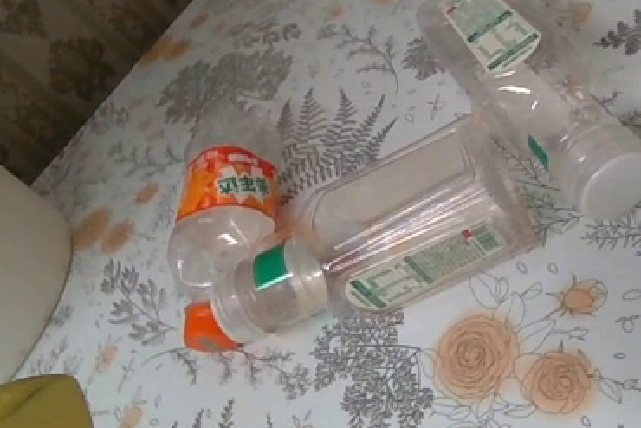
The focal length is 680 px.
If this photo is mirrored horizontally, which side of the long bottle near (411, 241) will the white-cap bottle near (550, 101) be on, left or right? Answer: left
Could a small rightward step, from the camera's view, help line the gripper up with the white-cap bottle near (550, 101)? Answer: yes
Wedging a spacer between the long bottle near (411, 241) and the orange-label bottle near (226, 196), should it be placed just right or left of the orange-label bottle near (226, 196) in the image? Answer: right
